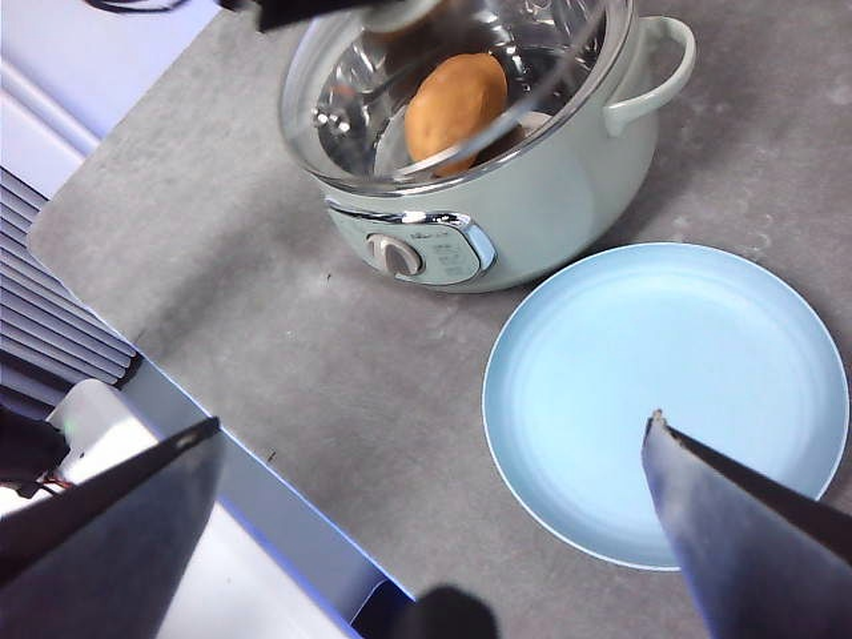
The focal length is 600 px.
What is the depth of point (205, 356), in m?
0.538
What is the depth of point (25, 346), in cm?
145.3
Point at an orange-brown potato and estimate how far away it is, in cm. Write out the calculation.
Position in the image: (459, 96)
Endpoints: (405, 124), (503, 75)
Apparent size = sqrt((503 - 405)^2 + (124 - 75)^2) = 110 px
Actual size ≈ 7.8 cm
Distance = focal length * actual size / apparent size = 600 * 7.8 / 110 = 42.5 cm
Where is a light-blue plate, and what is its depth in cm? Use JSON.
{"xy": [684, 329], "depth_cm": 38.2}
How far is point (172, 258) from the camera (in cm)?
62.1
